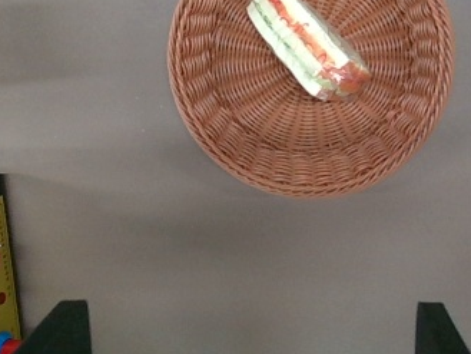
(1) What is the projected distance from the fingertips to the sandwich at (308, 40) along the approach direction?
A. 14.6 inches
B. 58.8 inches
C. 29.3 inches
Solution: A. 14.6 inches
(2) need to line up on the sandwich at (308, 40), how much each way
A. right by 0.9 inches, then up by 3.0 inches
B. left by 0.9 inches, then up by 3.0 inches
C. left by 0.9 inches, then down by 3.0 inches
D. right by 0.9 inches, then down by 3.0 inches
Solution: A. right by 0.9 inches, then up by 3.0 inches
